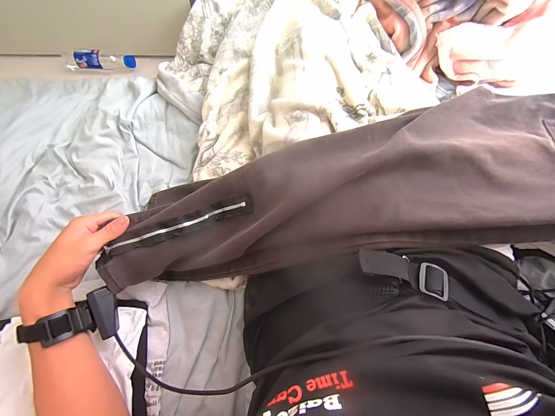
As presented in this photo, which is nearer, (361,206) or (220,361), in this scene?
(361,206)

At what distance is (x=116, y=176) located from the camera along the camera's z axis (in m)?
0.52

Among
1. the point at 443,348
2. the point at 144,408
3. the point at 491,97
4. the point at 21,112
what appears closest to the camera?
the point at 443,348

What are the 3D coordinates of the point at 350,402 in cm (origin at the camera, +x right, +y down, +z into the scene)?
(5.7, 15.3, 18.9)

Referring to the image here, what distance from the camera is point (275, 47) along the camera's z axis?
54.0 cm

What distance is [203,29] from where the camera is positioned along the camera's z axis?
0.62 m

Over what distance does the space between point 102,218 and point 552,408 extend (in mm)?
490

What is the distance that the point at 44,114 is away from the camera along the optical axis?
1.926ft

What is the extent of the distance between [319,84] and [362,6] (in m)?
0.33

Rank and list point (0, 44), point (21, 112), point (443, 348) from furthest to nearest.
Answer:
point (0, 44)
point (21, 112)
point (443, 348)

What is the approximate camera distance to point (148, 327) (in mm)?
388

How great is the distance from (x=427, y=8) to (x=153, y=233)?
75.5cm

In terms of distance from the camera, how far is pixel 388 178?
0.990ft

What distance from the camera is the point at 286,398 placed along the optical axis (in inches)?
8.22

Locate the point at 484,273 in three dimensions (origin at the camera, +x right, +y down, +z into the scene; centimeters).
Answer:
(23.8, 7.5, 27.5)

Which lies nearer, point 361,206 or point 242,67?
point 361,206

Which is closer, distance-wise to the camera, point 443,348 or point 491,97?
point 443,348

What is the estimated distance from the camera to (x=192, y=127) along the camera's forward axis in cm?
56.2

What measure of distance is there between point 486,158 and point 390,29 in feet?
1.46

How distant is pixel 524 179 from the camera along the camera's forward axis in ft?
0.97

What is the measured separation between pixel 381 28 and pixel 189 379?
817 millimetres

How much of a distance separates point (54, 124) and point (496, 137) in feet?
2.90

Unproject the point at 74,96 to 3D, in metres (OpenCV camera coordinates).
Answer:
(-0.528, -0.289, 0.622)
